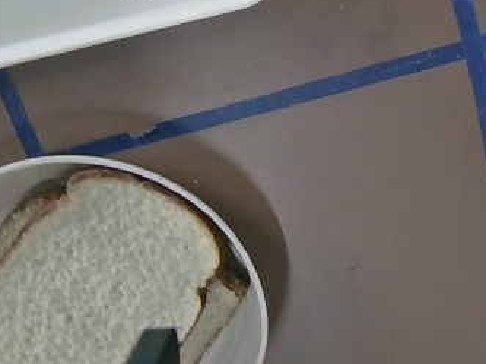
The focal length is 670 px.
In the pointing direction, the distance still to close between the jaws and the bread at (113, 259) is 192 mm.
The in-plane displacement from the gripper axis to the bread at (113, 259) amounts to 127 mm to the left and 46 mm down.
